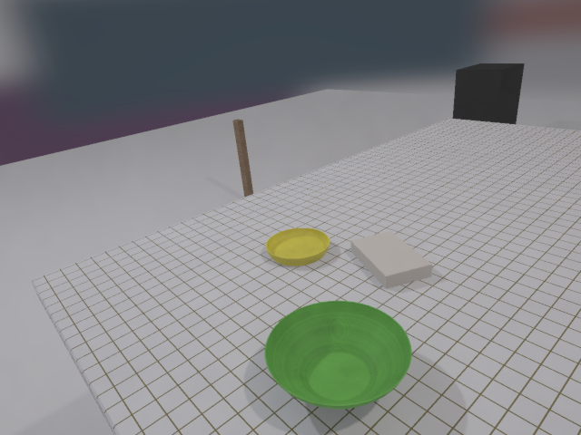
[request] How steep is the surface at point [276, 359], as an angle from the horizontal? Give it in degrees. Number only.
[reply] 50
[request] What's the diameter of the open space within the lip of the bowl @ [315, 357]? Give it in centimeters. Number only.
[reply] 12.8
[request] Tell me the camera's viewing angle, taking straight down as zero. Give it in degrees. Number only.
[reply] 65
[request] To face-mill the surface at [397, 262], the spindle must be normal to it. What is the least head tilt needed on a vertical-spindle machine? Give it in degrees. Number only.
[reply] 0
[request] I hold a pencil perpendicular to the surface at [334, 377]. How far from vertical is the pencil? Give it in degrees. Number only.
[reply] 0
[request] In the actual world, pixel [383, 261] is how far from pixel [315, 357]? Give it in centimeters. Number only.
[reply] 17.4
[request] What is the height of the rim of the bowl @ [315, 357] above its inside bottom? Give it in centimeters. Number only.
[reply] 3.7
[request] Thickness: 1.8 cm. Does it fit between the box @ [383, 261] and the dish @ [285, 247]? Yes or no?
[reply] yes
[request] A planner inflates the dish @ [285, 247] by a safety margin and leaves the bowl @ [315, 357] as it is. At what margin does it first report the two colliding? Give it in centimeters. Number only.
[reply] 13.7
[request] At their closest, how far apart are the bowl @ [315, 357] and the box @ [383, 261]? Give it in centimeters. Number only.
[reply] 8.9
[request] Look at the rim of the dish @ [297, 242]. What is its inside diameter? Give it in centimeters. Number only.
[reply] 9.1
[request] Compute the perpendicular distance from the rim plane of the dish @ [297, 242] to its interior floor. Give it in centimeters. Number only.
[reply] 1.2
